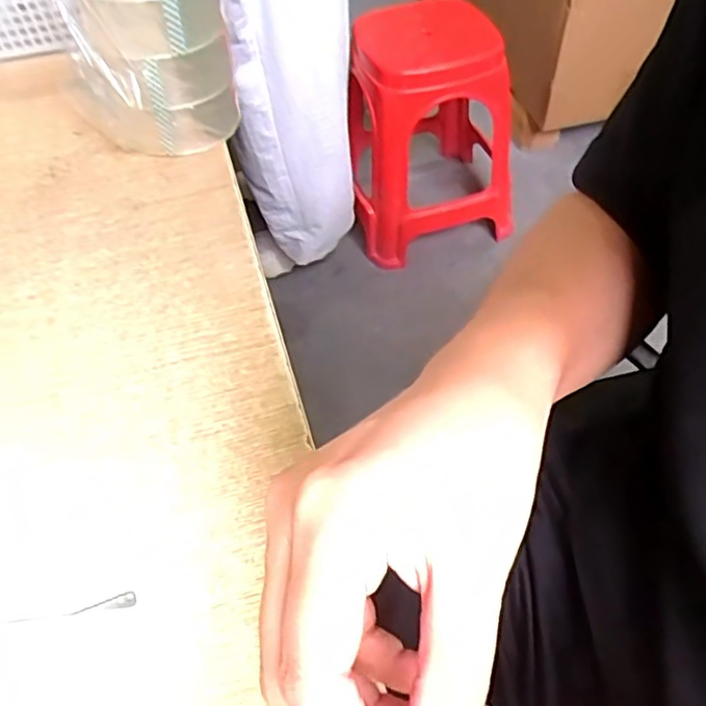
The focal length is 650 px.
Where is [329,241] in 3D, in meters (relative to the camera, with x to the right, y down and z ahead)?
(-0.053, -0.250, 1.442)

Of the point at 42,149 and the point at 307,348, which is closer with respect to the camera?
the point at 42,149

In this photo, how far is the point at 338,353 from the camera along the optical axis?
1.453 meters

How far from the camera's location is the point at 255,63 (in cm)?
106.9

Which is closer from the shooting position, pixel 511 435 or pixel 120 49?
pixel 511 435

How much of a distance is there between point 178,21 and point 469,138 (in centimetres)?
134.9

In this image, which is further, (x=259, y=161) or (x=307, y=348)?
(x=307, y=348)

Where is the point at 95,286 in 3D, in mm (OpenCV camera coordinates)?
(-192, -50, 488)

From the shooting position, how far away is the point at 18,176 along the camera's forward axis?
580 millimetres

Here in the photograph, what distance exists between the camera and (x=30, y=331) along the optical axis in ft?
1.533

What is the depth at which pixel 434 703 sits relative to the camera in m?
0.193

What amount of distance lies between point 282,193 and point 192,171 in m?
0.739

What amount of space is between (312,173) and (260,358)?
913mm

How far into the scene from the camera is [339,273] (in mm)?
1553

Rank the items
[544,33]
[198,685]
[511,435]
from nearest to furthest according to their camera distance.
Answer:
[511,435] < [198,685] < [544,33]

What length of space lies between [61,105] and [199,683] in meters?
0.570

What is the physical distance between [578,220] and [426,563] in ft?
0.843

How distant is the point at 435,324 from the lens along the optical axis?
151.0 cm

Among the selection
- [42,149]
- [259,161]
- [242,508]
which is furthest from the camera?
[259,161]

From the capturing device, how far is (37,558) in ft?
1.182

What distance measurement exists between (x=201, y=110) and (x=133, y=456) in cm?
31.7

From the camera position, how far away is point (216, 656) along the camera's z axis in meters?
0.325

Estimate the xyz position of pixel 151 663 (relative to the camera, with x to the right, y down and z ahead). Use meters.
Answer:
(-0.098, 0.150, 0.325)
